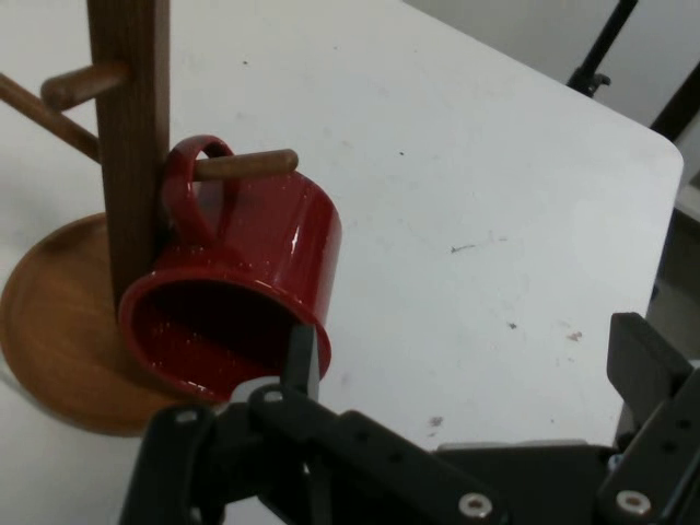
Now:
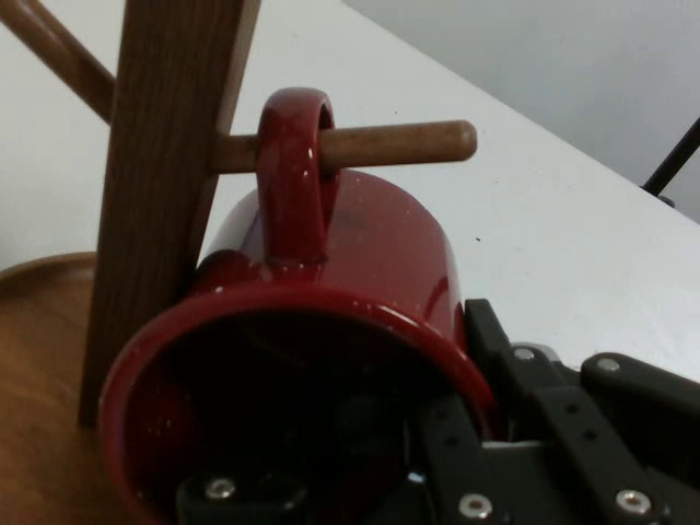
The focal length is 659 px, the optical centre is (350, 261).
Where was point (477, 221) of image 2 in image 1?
[405, 137]
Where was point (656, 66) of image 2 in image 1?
out of view
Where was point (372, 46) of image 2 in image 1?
out of view
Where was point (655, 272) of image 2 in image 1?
[558, 163]
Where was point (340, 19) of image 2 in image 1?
out of view
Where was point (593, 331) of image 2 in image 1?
[492, 220]
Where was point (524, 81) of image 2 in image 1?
out of view
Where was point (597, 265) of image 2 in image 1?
[506, 163]
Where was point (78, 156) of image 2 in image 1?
hidden
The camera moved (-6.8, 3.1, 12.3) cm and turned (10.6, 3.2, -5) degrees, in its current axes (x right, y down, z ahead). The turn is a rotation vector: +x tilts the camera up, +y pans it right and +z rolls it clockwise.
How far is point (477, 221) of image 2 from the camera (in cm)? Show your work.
Match in image 1: (405, 137)
Lens distortion: small
With the camera's turn undone = (405, 137) rotated by (-10.6, -3.2, 5) degrees = (373, 264)
Parallax in x = 373 − 477 = -104 px
Pixels from centre = 373 − 350 = 23 px
Depth = (focal length × move right − pixels from centre × move ahead) ÷ parallax = (659 × (-6.8) − 23 × 12.3) ÷ (-104) = (-4481.2 − 282.9) ÷ (-104) = -4764.1 ÷ (-104) = 45.8 cm
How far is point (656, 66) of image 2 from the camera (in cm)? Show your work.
Match in image 1: out of view, so can't triangulate
Depth by eye ≈ 84.2 cm
